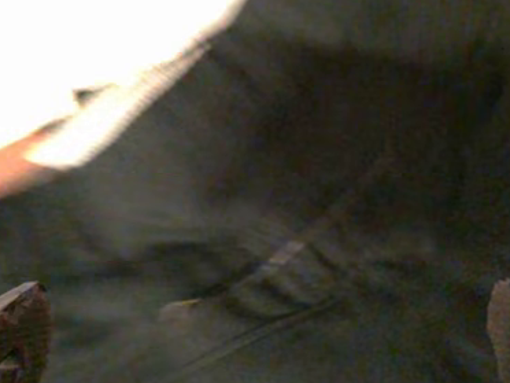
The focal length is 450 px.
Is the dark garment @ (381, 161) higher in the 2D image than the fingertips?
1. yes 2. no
1

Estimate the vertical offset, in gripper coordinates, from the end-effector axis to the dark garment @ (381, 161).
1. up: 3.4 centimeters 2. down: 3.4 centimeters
2

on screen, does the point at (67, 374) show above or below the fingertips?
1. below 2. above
1

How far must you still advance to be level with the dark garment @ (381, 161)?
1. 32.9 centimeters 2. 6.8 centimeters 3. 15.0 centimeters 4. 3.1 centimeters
3

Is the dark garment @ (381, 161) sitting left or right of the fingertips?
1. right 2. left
1

